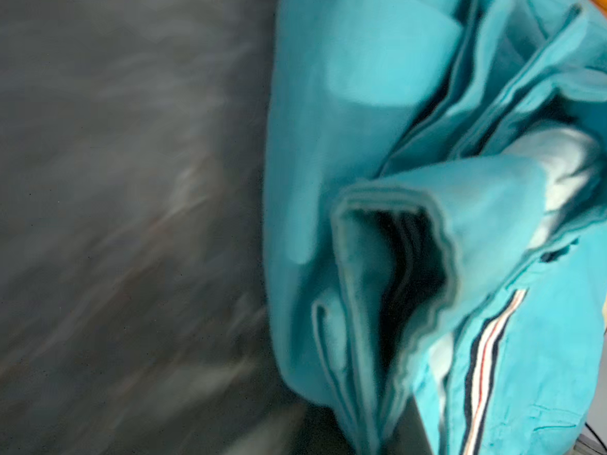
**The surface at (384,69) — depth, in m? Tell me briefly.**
The camera is separated from the surface at (384,69) by 0.062 meters.

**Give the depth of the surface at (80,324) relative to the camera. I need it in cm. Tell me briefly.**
The surface at (80,324) appears at a camera distance of 6.9 centimeters.

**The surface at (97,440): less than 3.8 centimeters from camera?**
no

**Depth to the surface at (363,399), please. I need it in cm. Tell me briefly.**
The camera sees the surface at (363,399) at a depth of 7.1 centimeters.

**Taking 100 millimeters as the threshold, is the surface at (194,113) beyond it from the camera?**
no

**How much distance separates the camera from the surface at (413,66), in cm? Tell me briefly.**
Seen from the camera, the surface at (413,66) lies at a depth of 6.3 centimeters.

